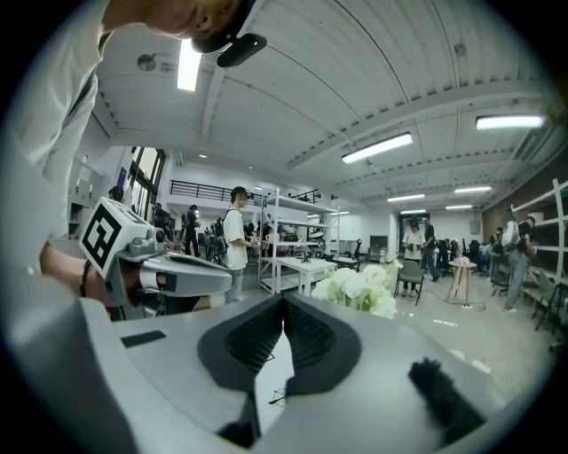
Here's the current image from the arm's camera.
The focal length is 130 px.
The image puts point 278,279 at a depth of 2.25 m.
The image puts point 266,337 at a depth of 0.08 m.
The image puts point 239,115 at a depth of 1.58 m.
The image puts point 281,288 at a depth of 2.54 m.
The image puts point 374,114 at a depth of 1.39 m.
The image puts point 218,137 at a depth of 2.01 m.
The depth of point 355,175 is 3.34 m.
In the real scene, point 278,279 and point 355,175 are separated by 3.34 m, point to point.
